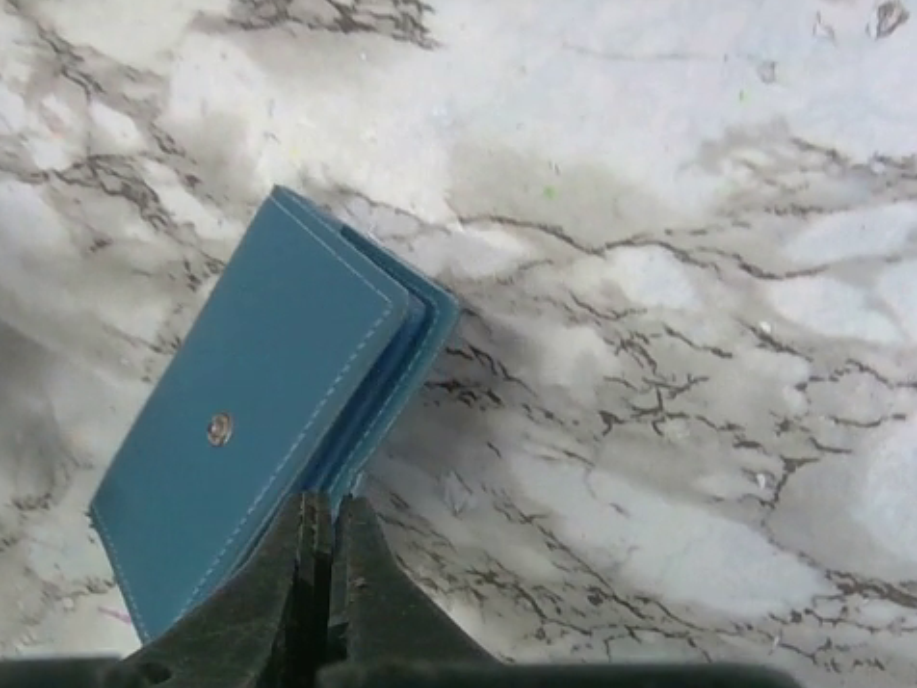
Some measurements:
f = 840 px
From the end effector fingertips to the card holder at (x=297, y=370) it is 4.5 centimeters.
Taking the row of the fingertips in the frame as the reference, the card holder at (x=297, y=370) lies above it.
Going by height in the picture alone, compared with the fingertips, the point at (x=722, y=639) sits lower.
